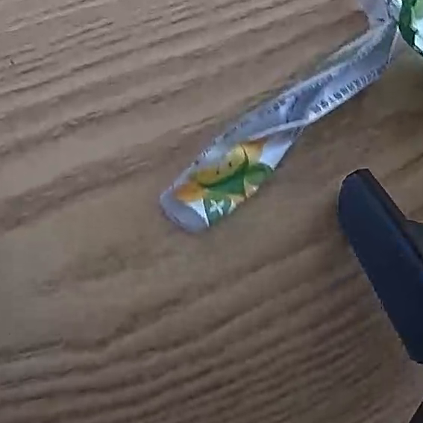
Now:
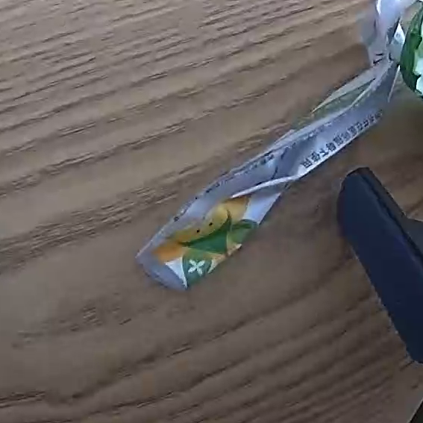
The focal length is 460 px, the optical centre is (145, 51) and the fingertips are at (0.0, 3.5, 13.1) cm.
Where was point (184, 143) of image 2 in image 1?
[199, 98]
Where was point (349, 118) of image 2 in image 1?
[354, 71]
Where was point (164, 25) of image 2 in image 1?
out of view
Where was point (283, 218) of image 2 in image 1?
[296, 163]
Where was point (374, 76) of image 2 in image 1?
[375, 33]
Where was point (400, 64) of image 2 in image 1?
[399, 22]
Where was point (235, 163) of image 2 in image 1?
[249, 111]
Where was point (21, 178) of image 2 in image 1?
[44, 132]
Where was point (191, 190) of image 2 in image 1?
[208, 138]
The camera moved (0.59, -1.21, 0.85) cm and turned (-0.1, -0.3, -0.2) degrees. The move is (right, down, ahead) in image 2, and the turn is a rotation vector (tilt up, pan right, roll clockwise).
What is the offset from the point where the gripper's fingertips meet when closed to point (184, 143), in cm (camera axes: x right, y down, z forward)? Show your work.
In image 1: (199, 98)
Lens distortion: small
With the camera's turn undone = (199, 98) rotated by (0.1, 0.3, 0.2) degrees = (201, 97)
Disparity in y = 97 - 143 = -46 px
Pixels from centre = 97 - 51 = 46 px
Depth = (focal length × move down - pixels from centre × move ahead) / disparity = (460 × (-1.21) - 46 × 0.85) / (-46) = (-556.6 - 39.1) / (-46) = -595.7 / (-46) = 13.0 cm
Right of the camera = (x - centre x) × depth / focal length = (184 - 145) × 13.0 / 460 = 1.1 cm
Down from the camera = (y - centre y) × depth / focal length = (143 - 51) × 13.0 / 460 = 2.6 cm
From the fingertips = (right, down, depth) - fingertips = (1.1, 2.6, 13.0) - (0.0, 3.5, 13.1) = (1.1, -0.9, -0.1) cm
Would closing now pinch that exact spot? yes
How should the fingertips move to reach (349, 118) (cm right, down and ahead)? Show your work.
In image 1: (354, 71)
Lens distortion: too large to triangulate
Depth ≈ 11.5 cm
Right of the camera ≈ 5.5 cm
Down from the camera ≈ 1.8 cm
From the fingertips = (right, down, depth) - fingertips = (5.5, 1.8, 11.5) - (0.0, 3.5, 13.1) = (5.5, -1.7, -1.6) cm
Would closing now pinch that exact spot? no
